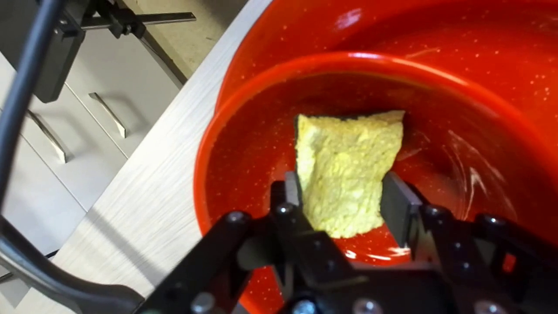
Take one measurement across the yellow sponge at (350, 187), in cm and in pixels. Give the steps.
True span ≈ 6.3 cm
Edge pixels: (349, 118), (352, 237)
Span in the image = √((352 − 349)² + (237 − 118)²) = 119 px
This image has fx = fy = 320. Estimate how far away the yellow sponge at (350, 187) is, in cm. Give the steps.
Depth = focal length × true span ÷ span in the image = 320 × 6.3 ÷ 119 = 16.9 cm
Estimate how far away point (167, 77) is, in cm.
130.2
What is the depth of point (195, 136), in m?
0.227
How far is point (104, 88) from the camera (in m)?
1.069
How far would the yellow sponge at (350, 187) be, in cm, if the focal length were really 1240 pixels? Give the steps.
Depth = focal length × true span ÷ span in the image = 1240 × 6.3 ÷ 119 = 65.6 cm
